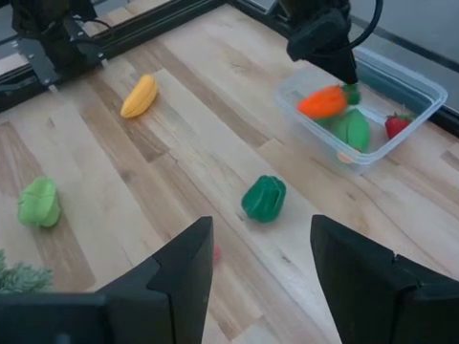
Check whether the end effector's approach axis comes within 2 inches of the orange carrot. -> No.
